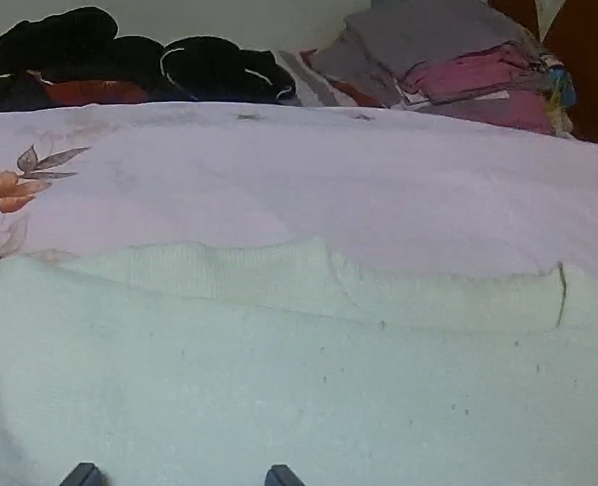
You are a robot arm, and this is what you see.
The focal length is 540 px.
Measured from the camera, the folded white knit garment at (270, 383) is 8 inches away.
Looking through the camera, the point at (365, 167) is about 14 inches away.
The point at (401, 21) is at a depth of 60 inches.
